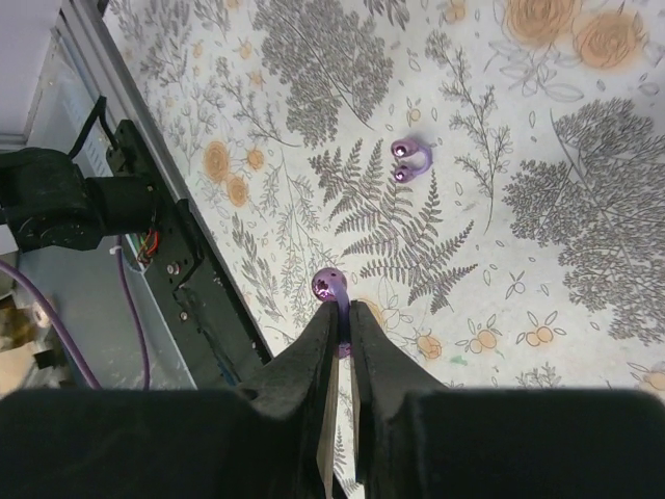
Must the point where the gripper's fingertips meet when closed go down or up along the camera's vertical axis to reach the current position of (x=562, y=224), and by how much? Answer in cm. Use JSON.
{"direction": "up", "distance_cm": 3.5}

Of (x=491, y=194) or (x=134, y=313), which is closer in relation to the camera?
(x=491, y=194)

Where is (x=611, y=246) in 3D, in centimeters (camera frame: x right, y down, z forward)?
(15.2, -0.1, 23.9)

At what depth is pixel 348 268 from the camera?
13.98 inches

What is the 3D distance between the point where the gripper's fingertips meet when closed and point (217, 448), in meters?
0.116

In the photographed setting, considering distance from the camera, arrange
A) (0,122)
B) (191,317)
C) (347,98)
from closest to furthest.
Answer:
(347,98) → (191,317) → (0,122)

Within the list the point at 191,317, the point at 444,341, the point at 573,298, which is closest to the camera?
the point at 573,298

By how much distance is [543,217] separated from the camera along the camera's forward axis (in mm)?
258

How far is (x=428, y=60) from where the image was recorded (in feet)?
0.954

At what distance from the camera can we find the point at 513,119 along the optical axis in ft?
0.859

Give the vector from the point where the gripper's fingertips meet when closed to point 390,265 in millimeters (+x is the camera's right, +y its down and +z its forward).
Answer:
(38, -8, 181)

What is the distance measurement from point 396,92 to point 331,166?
0.076 meters

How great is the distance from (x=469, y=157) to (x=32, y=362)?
2.723 ft

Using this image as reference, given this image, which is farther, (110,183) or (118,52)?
(118,52)

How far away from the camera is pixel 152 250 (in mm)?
514

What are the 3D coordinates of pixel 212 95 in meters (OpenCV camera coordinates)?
(-0.113, -0.146, 0.430)

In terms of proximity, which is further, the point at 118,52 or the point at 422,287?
the point at 118,52

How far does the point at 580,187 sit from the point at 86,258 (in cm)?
63.7

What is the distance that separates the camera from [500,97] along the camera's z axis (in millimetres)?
265

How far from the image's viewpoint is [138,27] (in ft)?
1.619

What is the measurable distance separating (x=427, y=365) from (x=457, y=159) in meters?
0.146

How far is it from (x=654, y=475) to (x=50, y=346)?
3.002 ft

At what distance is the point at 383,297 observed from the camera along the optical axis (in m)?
0.337

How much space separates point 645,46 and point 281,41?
0.845ft

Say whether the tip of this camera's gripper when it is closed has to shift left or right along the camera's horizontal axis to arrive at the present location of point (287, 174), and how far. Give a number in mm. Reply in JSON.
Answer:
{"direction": "left", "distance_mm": 42}

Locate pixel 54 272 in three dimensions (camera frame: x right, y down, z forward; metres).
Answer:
(-0.449, 0.038, 0.736)

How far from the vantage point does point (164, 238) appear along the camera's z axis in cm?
49.9
